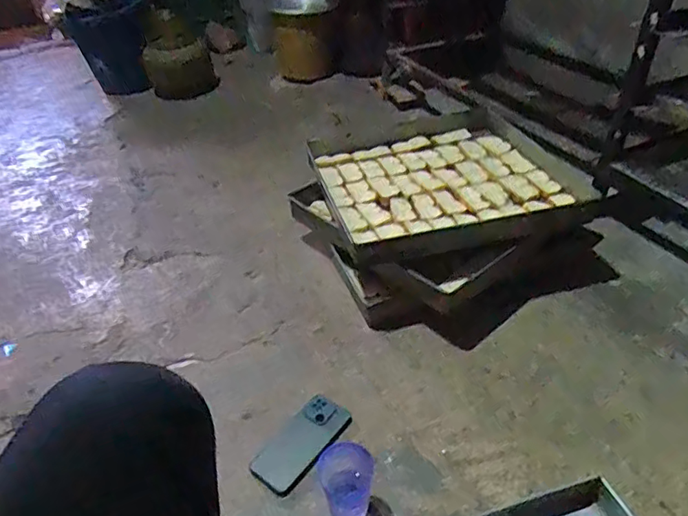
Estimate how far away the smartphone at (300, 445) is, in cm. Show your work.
Edge pixels: (336, 403), (264, 485)
Actual size parallel to the image plane ≈ 17.8 cm
Size in the image = sqrt((336 - 264)^2 + (485 - 403)^2) = 109 px
Focal length ≈ 520 px
Depth = focal length * actual size / size in the image = 520 * 17.8 / 109 = 84.9 cm
